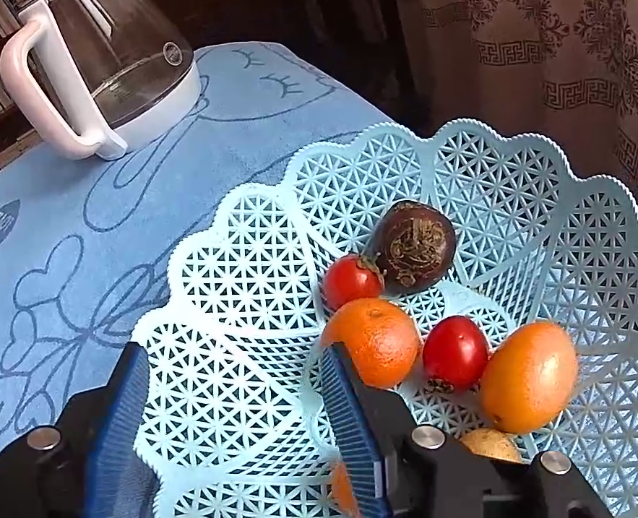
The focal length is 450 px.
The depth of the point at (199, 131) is 37 cm.
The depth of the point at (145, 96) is 37 cm.
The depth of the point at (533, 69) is 73 cm.
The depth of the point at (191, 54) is 40 cm.
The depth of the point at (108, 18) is 33 cm.
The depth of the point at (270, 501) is 15 cm.
